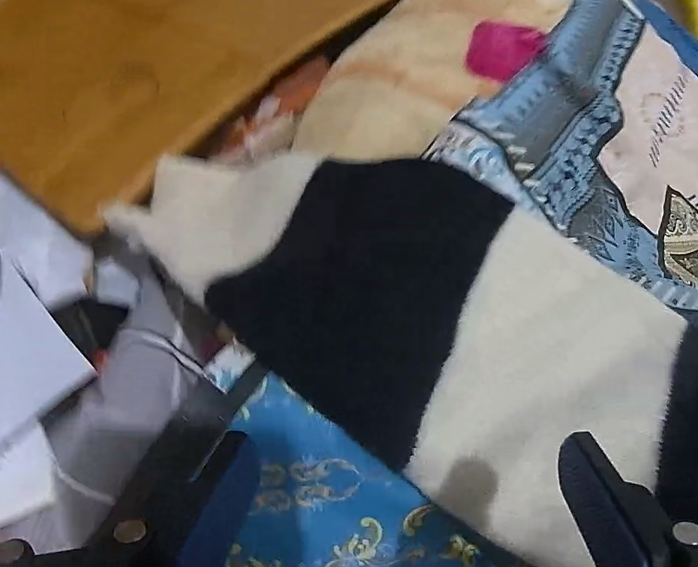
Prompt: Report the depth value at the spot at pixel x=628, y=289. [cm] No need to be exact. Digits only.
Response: 17

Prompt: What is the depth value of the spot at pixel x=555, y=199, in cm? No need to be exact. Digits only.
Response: 25

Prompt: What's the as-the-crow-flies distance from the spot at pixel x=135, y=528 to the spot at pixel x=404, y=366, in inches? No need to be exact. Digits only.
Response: 4

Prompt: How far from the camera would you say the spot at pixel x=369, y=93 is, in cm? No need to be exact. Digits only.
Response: 26

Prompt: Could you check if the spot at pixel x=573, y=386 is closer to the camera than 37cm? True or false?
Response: true

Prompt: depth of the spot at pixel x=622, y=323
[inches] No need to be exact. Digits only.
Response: 6

